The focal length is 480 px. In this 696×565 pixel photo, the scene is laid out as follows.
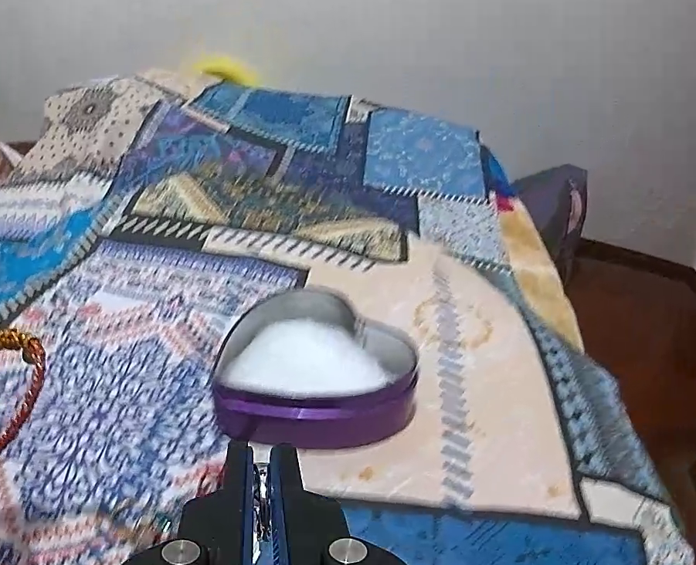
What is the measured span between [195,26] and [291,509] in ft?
4.997

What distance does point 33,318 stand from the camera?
254mm

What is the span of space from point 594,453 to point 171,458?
221 millimetres

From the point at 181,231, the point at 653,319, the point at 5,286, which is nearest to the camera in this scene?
the point at 5,286

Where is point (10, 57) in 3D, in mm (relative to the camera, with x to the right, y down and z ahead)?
(-1119, -855, 1239)

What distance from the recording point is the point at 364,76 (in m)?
1.396

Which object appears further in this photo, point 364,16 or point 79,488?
point 364,16

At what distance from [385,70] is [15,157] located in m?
1.068

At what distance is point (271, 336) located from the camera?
25.5cm

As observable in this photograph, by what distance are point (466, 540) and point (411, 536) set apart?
2.3 cm

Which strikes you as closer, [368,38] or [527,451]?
[527,451]

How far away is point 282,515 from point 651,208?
201.5 centimetres

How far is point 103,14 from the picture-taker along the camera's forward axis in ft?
3.983

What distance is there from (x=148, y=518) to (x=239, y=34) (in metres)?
1.444

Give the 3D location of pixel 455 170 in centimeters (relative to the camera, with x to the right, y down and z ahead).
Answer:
(17.2, -17.6, 72.7)

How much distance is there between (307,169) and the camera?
70.4 centimetres

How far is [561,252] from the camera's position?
54.30 inches

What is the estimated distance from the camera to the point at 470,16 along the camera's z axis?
1.272 meters

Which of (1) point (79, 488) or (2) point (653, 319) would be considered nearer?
(1) point (79, 488)

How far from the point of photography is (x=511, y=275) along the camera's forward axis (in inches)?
22.95

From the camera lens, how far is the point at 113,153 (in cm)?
56.8

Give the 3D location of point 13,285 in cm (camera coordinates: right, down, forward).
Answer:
(-23.5, -0.4, 28.0)

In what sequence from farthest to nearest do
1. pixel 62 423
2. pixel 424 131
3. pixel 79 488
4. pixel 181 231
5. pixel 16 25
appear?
1. pixel 16 25
2. pixel 424 131
3. pixel 181 231
4. pixel 62 423
5. pixel 79 488
